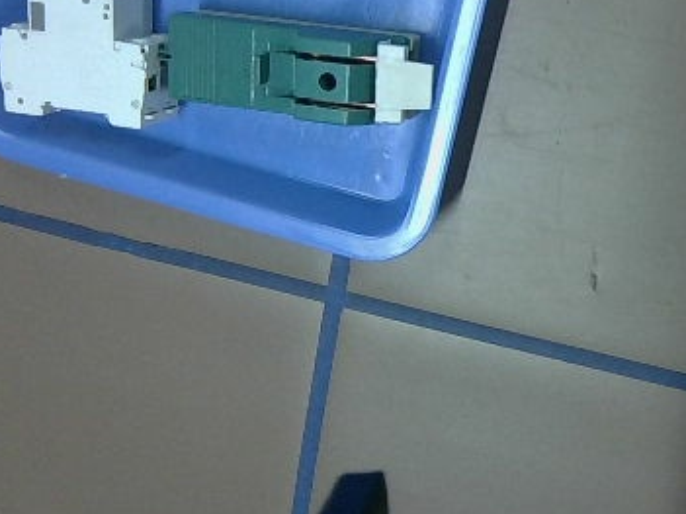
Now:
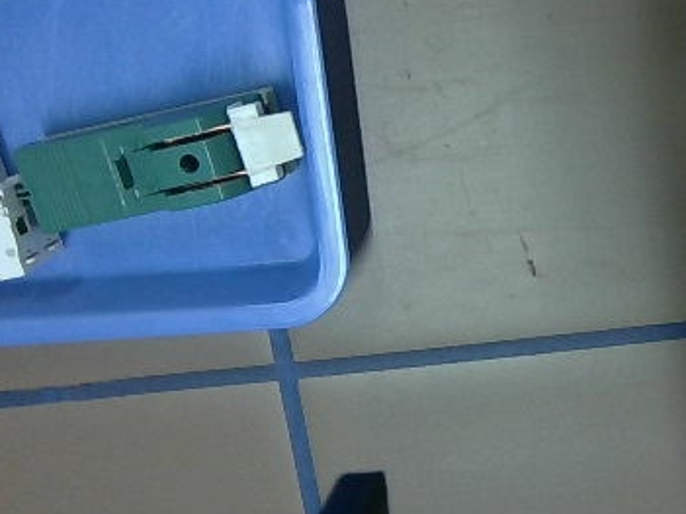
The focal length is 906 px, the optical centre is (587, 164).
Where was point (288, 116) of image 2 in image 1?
[429, 68]
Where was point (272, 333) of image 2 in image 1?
[336, 257]
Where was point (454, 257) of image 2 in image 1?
[526, 246]
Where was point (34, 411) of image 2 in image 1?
[94, 252]
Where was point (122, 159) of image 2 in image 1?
[266, 55]
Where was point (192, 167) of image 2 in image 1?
[329, 85]
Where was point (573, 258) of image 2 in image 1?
[635, 287]
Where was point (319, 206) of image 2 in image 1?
[426, 159]
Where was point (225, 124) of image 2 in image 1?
[372, 56]
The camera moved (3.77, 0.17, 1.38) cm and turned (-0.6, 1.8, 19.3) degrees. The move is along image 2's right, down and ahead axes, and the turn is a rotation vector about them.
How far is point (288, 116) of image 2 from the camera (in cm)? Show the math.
Match in image 1: (429, 68)
Lens distortion: small
With the camera's turn undone = (429, 68) rotated by (0.6, -1.8, -19.3) degrees = (375, 121)
Shift in x = 375 - 288 = 87 px
Pixels from centre = 375 - 587 = -212 px
Depth = (focal length * move right - pixels from centre * move ahead) / shift = (906 * 3.77 - (-212) * 1.38) / 87 = (3415.62 - (-292.56)) / 87 = 3708.18 / 87 = 42.6 cm
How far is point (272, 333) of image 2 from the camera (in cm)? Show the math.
Match in image 1: (336, 257)
Lens distortion: small
With the camera's turn undone = (336, 257) rotated by (0.6, -1.8, -19.3) degrees = (350, 331)
Shift in x = 350 - 272 = 78 px
Pixels from centre = 350 - 587 = -237 px
Depth = (focal length * move right - pixels from centre * move ahead) / shift = (906 * 3.77 - (-237) * 1.38) / 78 = (3415.62 - (-327.06)) / 78 = 3742.68 / 78 = 48.0 cm
